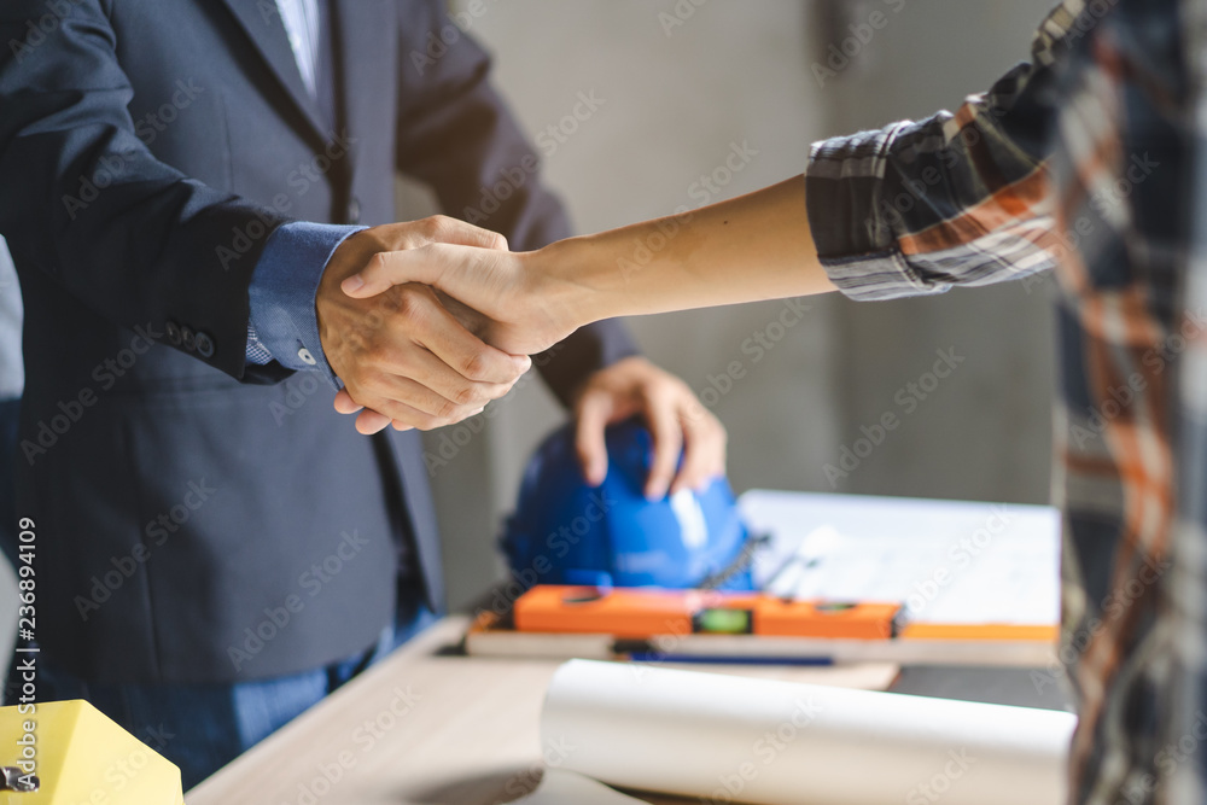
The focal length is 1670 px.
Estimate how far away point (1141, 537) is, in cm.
95.1
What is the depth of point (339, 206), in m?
1.573
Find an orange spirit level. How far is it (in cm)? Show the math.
Position in the image: (695, 613)
Opposite edges: (514, 610), (894, 620)
Span in pixels = sqrt((894 - 514)^2 + (620 - 610)^2) = 380 px
Physical span: about 35.5 cm
Depth = focal length * physical span / span in pixels = 1670 * 35.5 / 380 = 156.0 cm
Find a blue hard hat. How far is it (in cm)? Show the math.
Position in the image: (622, 523)
Opposite edges: (518, 503), (745, 547)
Span in pixels = sqrt((745 - 518)^2 + (547 - 503)^2) = 231 px
Physical span: about 23.5 cm
Depth = focal length * physical span / span in pixels = 1670 * 23.5 / 231 = 169.9 cm
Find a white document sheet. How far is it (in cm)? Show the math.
Position in the image: (913, 554)
Opposite edges: (746, 523), (1057, 573)
Span in pixels = sqrt((1057 - 746)^2 + (573 - 523)^2) = 315 px
Physical span: about 33.7 cm
Depth = focal length * physical span / span in pixels = 1670 * 33.7 / 315 = 178.7 cm
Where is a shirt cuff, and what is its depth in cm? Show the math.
Position in the image: (858, 220)
Opposite edges: (833, 138), (882, 298)
Span in pixels = sqrt((882 - 833)^2 + (298 - 138)^2) = 167 px
Physical span: about 12.7 cm
Depth = focal length * physical span / span in pixels = 1670 * 12.7 / 167 = 127.0 cm
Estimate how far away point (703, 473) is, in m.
1.717
